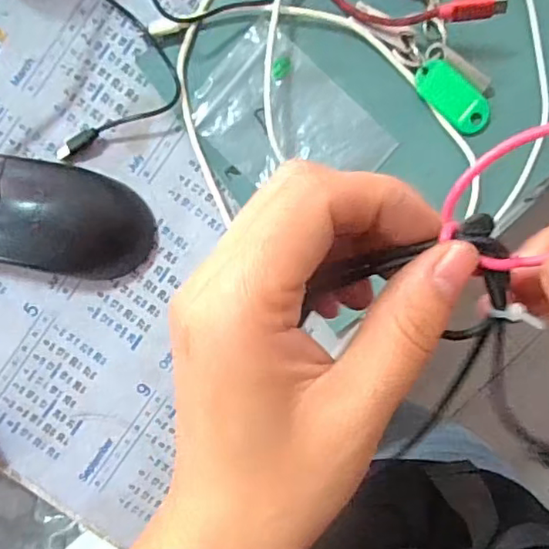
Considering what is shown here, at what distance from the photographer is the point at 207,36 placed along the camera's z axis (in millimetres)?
337

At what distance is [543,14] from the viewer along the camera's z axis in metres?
0.34

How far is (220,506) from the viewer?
0.14 metres

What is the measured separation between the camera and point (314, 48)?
33.9 centimetres

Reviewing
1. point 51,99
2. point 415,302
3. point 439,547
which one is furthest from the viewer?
point 51,99

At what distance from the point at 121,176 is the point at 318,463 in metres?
0.24

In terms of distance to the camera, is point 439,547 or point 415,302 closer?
point 415,302

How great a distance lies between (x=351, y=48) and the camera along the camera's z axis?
33.9 centimetres

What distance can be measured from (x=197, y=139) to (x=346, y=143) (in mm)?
82

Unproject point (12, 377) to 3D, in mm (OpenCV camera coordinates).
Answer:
(-150, 61, 330)

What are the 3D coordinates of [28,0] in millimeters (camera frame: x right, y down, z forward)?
(-134, -144, 339)

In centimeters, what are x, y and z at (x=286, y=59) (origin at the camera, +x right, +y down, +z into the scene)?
(0.7, -11.4, 33.8)

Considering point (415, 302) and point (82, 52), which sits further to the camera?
point (82, 52)

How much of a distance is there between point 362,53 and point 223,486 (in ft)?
0.88

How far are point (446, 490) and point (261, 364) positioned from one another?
0.25 meters

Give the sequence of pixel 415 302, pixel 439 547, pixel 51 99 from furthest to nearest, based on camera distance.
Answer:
pixel 51 99
pixel 439 547
pixel 415 302

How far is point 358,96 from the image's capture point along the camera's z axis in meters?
0.34

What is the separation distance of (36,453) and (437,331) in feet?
0.89

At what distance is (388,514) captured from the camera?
32.5cm

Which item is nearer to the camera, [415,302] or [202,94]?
[415,302]

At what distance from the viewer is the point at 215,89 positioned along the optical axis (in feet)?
1.10

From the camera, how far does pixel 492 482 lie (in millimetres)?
341

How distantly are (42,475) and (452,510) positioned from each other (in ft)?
0.77
